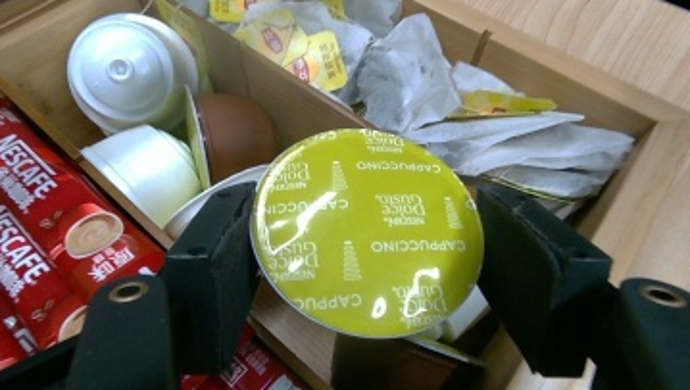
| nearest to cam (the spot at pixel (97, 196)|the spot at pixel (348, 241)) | The spot at pixel (348, 241). |
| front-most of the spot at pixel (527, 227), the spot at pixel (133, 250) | The spot at pixel (527, 227). |
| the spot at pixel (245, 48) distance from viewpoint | 15.9 centimeters. |
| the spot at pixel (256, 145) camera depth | 16.2 centimeters. |
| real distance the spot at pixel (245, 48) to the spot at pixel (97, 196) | 7.7 centimeters. |
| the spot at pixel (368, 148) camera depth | 9.2 centimeters. |
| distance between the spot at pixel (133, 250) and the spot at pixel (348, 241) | 6.5 centimeters. |
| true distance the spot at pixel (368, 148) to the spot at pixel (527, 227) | 3.6 centimeters. |
